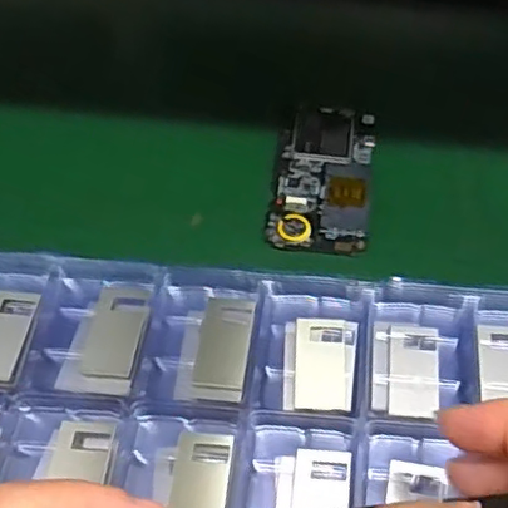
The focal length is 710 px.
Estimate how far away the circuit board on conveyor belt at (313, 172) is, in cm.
49.0
